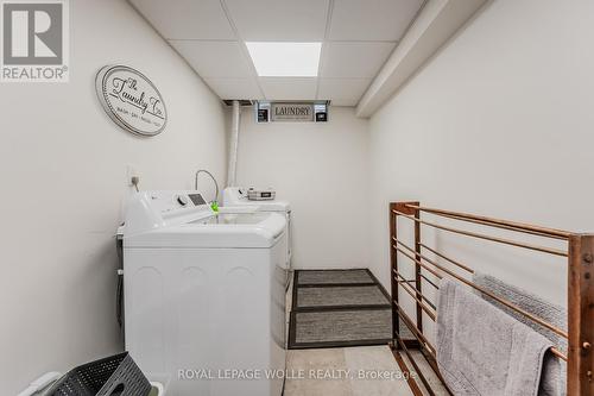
From the viewpoint of this photo, the gray floor mat at (339, 309) is 2.3 m away.
The physical width of the gray floor mat at (339, 309) comes out to 0.8 m.
